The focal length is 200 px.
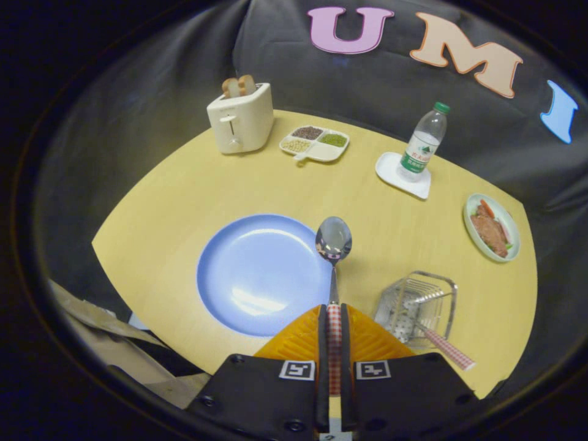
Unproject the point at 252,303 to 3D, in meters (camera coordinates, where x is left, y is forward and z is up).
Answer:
(0.067, 0.272, -0.139)

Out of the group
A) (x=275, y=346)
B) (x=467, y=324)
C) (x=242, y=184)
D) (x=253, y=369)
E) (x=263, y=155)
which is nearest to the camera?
(x=253, y=369)

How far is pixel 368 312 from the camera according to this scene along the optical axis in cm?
25.6

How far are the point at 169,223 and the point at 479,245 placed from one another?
0.659 metres

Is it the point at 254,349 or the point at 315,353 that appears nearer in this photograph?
the point at 315,353

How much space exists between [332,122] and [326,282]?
565mm

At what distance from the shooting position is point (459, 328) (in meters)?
0.201

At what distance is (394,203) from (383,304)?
0.777 feet

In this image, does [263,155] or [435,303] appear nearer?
[435,303]

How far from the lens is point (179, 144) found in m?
0.800

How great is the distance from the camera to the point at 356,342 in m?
0.083

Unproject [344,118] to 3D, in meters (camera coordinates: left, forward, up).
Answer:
(-0.161, 0.623, 0.428)

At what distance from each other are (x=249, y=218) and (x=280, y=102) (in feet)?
2.165

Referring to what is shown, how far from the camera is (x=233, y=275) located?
29.9 cm

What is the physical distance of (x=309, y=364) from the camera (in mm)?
62

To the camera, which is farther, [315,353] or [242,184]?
[242,184]

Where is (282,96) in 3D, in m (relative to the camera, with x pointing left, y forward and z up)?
(0.079, 0.664, 0.573)

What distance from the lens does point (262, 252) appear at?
12.54 inches

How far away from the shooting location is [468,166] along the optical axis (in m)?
0.453

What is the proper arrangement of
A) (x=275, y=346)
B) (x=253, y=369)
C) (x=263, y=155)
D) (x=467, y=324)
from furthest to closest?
(x=263, y=155)
(x=467, y=324)
(x=275, y=346)
(x=253, y=369)

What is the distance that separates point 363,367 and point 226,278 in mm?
279

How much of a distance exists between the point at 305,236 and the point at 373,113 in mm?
551

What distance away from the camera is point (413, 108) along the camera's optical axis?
447 millimetres
